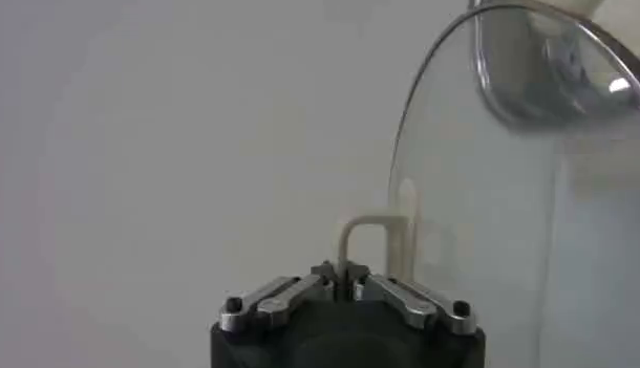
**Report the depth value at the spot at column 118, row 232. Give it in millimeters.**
579 millimeters.

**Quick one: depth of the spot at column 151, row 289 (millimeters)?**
606 millimeters.

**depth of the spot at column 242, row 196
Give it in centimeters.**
57.3 centimeters.

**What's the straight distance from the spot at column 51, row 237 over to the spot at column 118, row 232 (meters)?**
0.113 meters.

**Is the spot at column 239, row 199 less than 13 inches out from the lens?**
No.

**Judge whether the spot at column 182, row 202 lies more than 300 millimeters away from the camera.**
Yes.

